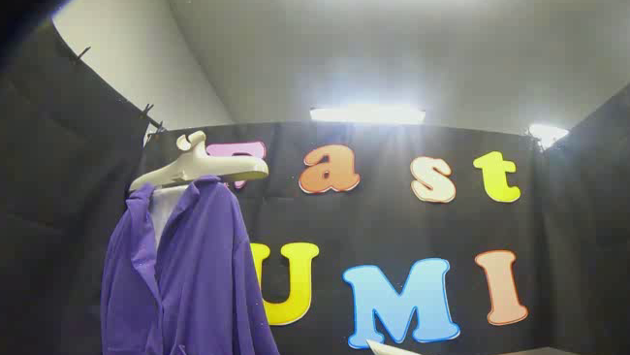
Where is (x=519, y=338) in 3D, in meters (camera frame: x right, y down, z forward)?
(0.649, 0.591, 0.746)

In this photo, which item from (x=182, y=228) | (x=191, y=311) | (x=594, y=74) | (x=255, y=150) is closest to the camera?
(x=191, y=311)

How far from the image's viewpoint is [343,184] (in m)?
1.181

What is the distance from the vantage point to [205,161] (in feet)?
2.230

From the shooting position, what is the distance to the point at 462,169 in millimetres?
1191

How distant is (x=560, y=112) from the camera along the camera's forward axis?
267.3 cm

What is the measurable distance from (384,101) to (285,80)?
101.3cm

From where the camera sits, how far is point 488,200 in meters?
1.089

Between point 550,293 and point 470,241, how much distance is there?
38.5cm

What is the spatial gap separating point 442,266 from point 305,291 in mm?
459

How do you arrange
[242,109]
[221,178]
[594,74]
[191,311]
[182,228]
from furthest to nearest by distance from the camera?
1. [242,109]
2. [594,74]
3. [221,178]
4. [182,228]
5. [191,311]

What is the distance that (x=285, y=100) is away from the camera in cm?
322.5

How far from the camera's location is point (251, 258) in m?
0.542

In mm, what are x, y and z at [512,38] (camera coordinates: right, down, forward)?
(1427, -1449, 2048)

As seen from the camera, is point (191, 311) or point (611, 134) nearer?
point (191, 311)

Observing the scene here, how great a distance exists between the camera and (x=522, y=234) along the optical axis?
3.242ft

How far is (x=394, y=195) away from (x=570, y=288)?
76.5cm

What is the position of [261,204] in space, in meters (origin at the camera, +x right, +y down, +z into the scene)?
(-0.200, 0.103, 1.162)

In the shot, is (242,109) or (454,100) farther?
(242,109)

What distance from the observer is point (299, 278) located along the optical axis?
3.195 ft

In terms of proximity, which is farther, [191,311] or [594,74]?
[594,74]

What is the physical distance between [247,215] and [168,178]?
0.490 m

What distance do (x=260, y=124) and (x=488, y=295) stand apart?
1220 mm
